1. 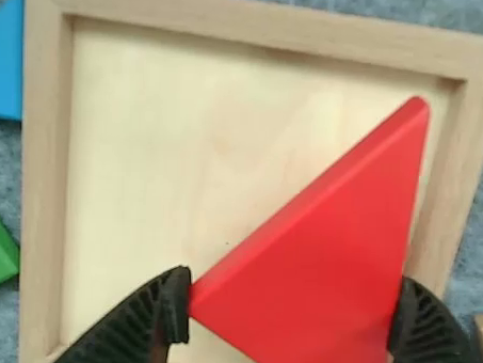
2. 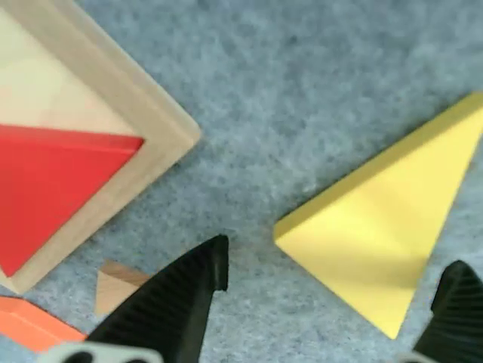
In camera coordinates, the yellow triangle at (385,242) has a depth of 102 mm.
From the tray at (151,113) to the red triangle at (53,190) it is 48 mm.
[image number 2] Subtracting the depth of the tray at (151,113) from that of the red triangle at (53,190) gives 21 mm.
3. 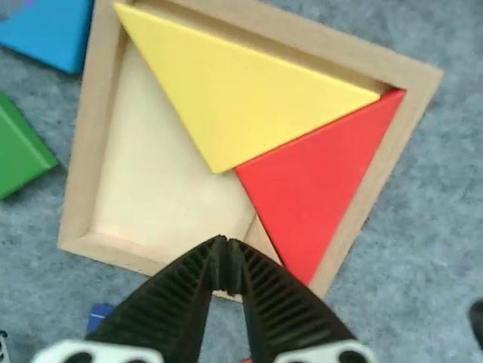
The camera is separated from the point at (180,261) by 103 mm.
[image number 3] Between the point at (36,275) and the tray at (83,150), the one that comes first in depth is the tray at (83,150).
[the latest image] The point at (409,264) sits 157 mm from the camera.
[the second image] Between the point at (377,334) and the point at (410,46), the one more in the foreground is the point at (410,46).
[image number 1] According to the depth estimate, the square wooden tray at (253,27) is 119 mm from the camera.
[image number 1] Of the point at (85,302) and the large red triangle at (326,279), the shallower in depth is the large red triangle at (326,279).
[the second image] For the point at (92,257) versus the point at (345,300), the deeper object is the point at (92,257).
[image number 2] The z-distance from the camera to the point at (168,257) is 136 mm.
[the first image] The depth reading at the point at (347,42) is 118 mm.
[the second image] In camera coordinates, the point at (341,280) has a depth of 112 mm.
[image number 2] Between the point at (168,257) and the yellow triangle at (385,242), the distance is 82 mm.
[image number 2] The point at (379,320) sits 121 mm from the camera.
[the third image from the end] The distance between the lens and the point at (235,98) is 128 mm.
